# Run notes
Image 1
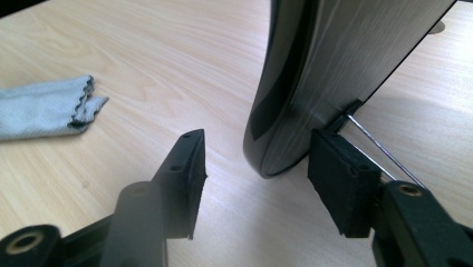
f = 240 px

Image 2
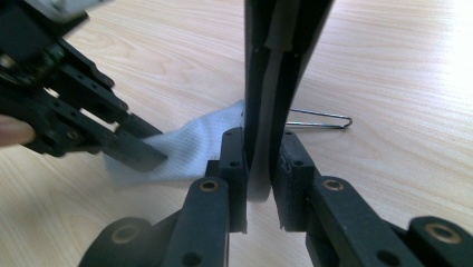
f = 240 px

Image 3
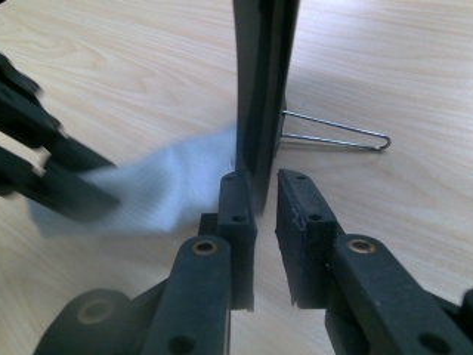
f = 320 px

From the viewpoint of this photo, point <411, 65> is 0.247 m away.
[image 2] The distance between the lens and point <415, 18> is 0.263 m.
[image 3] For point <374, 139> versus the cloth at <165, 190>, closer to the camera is the cloth at <165, 190>.
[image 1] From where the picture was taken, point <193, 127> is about 0.209 m away.
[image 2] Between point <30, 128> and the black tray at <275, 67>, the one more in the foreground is the black tray at <275, 67>.
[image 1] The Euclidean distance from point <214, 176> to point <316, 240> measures 0.079 m.
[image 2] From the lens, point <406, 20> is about 0.264 m away.
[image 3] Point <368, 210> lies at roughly 0.186 m from the camera.
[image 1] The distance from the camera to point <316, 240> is 0.145 m.
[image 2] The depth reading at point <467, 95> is 0.197 m.
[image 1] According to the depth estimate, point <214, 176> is 0.178 m from the camera.
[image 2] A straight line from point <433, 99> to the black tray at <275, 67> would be 0.208 m long.
